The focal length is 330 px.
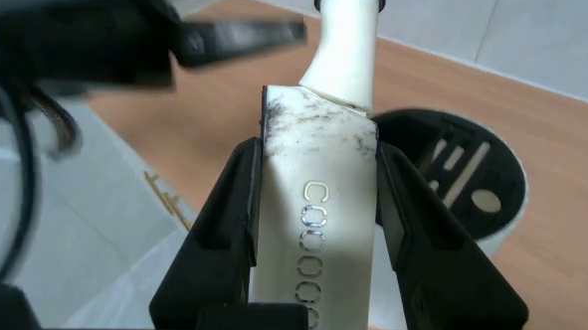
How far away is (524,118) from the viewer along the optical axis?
0.56 meters

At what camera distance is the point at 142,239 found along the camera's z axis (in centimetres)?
125.0

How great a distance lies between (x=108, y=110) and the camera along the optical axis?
761mm

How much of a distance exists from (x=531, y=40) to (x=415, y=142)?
1.474 ft

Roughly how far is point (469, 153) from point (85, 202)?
3.604ft

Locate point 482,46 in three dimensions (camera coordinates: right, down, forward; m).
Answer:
(0.365, -0.231, 0.621)

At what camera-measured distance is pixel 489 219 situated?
0.766 ft

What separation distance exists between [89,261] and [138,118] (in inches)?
28.04

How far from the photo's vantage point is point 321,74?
0.13 meters

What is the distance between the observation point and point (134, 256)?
1.27m

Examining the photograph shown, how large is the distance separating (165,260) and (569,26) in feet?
4.62

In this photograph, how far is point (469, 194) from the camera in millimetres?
250

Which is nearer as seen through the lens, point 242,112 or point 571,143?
point 571,143

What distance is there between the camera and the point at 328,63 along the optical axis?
0.13m

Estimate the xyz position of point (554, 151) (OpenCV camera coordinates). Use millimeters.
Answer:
(412, -21, 508)

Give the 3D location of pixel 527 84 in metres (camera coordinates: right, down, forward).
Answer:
(0.443, -0.152, 0.607)

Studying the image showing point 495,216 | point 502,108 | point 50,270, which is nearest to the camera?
point 495,216

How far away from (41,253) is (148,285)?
0.40 m

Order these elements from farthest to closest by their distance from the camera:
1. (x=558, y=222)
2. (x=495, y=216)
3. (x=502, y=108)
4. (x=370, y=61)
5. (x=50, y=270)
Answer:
(x=50, y=270), (x=502, y=108), (x=558, y=222), (x=495, y=216), (x=370, y=61)

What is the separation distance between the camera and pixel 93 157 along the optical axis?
960 mm

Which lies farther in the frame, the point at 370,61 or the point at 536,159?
the point at 536,159

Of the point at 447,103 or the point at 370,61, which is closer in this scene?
the point at 370,61

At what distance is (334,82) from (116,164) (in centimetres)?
106.6
